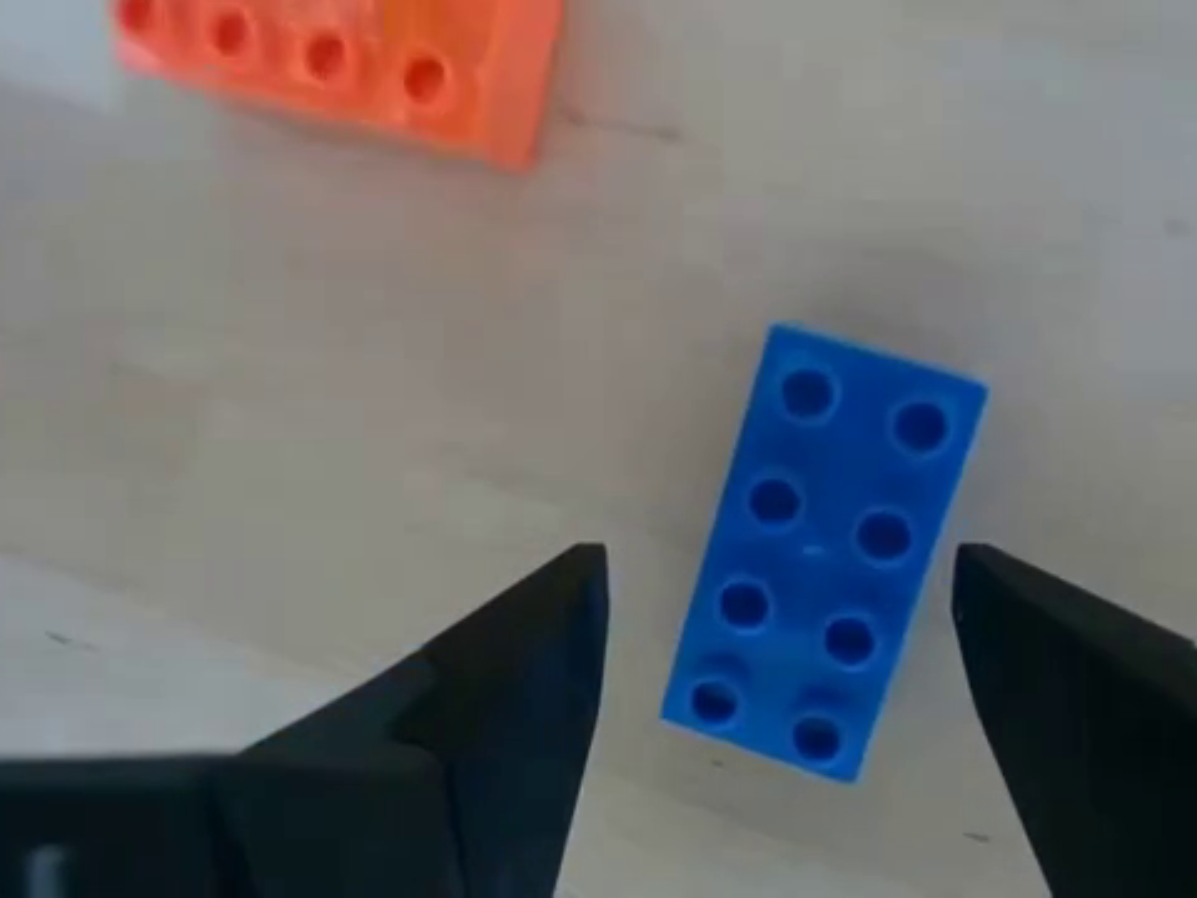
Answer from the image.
<question>Measure the blue block for me, longest side.</question>
<answer>Maybe 6.2 cm.</answer>
<question>How wide is the blue block, for grasping purposes?</question>
<answer>roughly 3.1 cm</answer>
<question>Tell me the distance from the viewpoint to the small orange studded plastic brick.</question>
<answer>It's roughly 12.5 cm from the lens.</answer>
